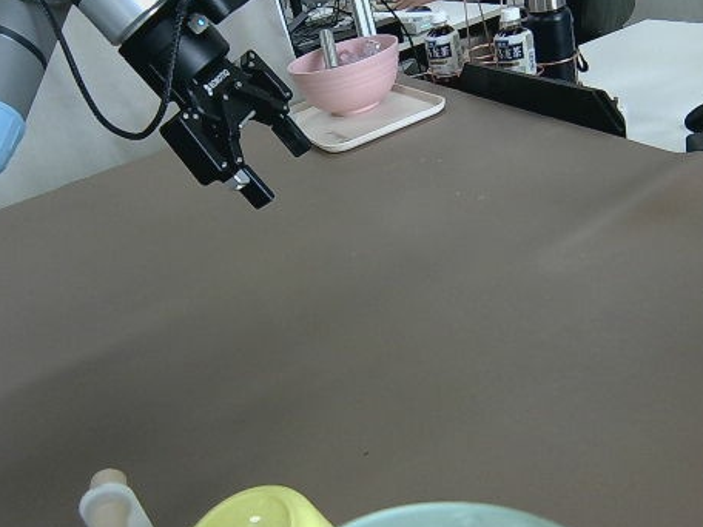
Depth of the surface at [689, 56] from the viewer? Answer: 137.3 centimeters
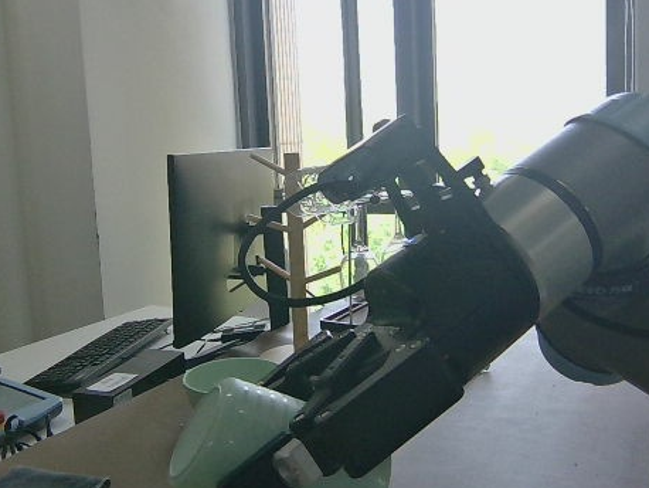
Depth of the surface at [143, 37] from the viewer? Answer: 265.8 centimeters
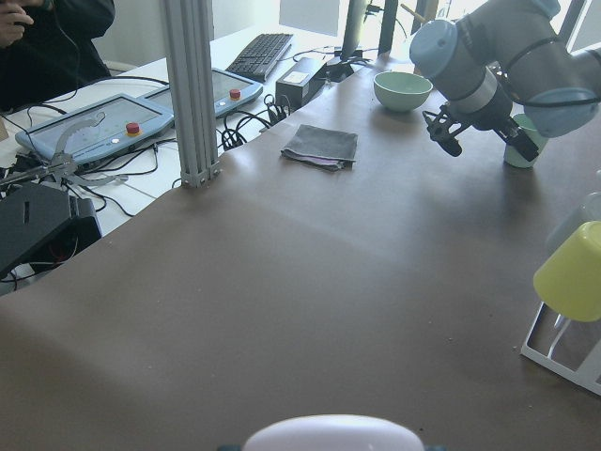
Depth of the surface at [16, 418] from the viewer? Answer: 41.7 centimeters
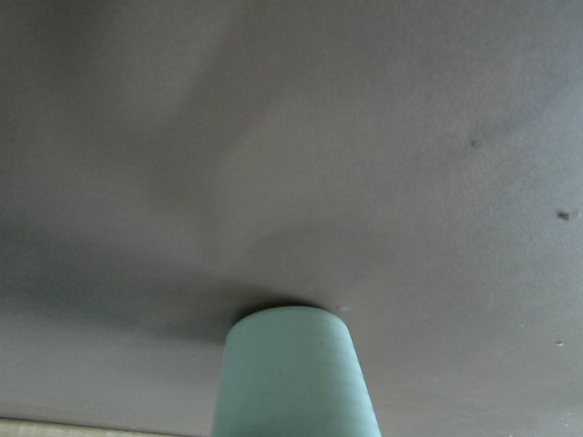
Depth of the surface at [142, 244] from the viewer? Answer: 14.4 centimeters
